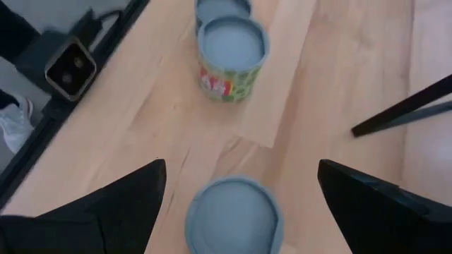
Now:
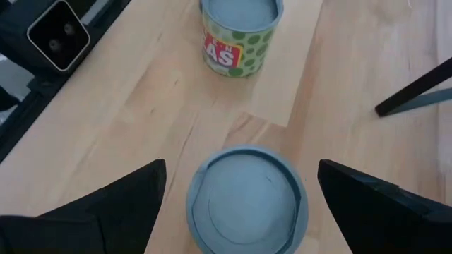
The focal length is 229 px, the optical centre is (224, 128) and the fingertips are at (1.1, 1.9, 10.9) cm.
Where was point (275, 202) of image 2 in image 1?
[257, 220]
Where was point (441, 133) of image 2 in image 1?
[407, 151]
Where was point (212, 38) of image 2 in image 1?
[207, 72]
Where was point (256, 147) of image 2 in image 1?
[244, 176]
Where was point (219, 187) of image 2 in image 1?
[212, 210]
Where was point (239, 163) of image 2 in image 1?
[229, 190]
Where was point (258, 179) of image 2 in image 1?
[244, 203]
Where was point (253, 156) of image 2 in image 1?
[241, 183]
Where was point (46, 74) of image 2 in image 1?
[59, 102]
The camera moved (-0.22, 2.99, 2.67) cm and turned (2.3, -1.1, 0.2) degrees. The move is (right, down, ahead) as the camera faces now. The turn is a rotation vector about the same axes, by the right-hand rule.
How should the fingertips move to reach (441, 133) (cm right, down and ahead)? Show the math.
Match in image 1: (407, 151)
Lens distortion: small
Corrected for the turn = (407, 151) rotated by (-2.3, 1.1, -0.2) degrees = (415, 160)
Disparity in y = 160 - 133 = 27 px
Pixels from centre = 160 - 128 = 32 px
Depth = (focal length * move down - pixels from centre * move ahead) / disparity = (229 * 2.99 - 32 * 2.67) / 27 = (684.71 - 85.44) / 27 = 599.27 / 27 = 22.2 cm
Right of the camera ~ 21.3 cm
Down from the camera ~ 0.5 cm
From the fingertips = (right, down, depth) - fingertips = (21.3, 0.5, 22.2) - (1.1, 1.9, 10.9) = (20.2, -1.4, 11.3) cm
If I closed now, would that point be between the fingertips? no
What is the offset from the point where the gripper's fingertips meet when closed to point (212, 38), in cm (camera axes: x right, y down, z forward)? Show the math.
Match in image 1: (207, 72)
Lens distortion: small
Corrected for the turn = (207, 72) rotated by (-2.3, 1.1, -0.2) degrees = (211, 82)
Disparity in y = 82 - 38 = 44 px
Pixels from centre = 82 - 128 = -46 px
Depth = (focal length * move down - pixels from centre * move ahead) / disparity = (229 * 2.99 - (-46) * 2.67) / 44 = (684.71 - (-122.82)) / 44 = 807.53 / 44 = 18.4 cm
Right of the camera = (x - centre x) * depth / focal length = (212 - 224) * 18.4 / 229 = -1.0 cm
Down from the camera = (y - centre y) * depth / focal length = (38 - 128) * 18.4 / 229 = -7.2 cm
From the fingertips = (right, down, depth) - fingertips = (-1.0, -7.2, 18.4) - (1.1, 1.9, 10.9) = (-2.1, -9.1, 7.5) cm
If I closed now, would that point be between the fingertips? no
